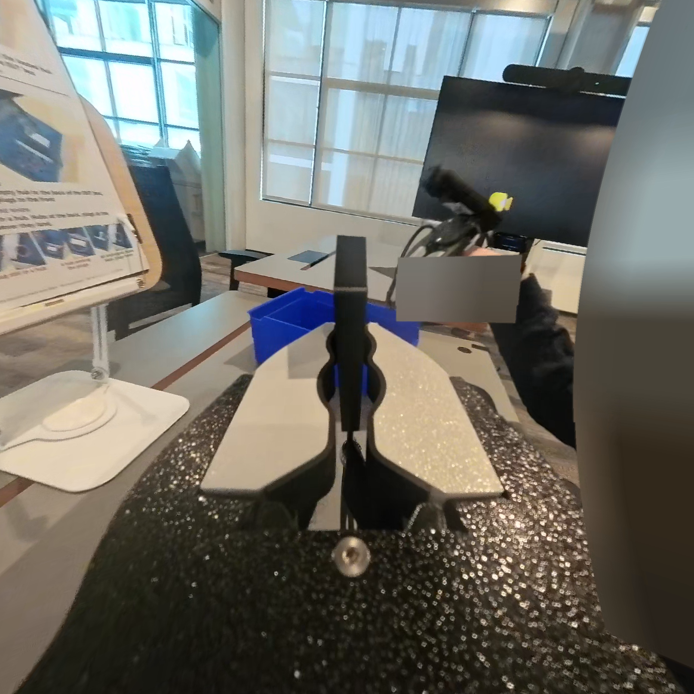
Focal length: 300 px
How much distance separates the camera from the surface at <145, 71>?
373.0 centimeters

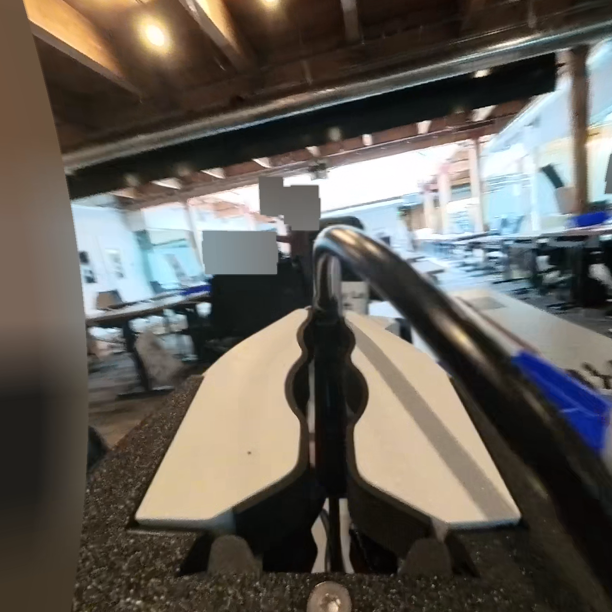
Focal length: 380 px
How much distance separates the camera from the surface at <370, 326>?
11.4 centimeters

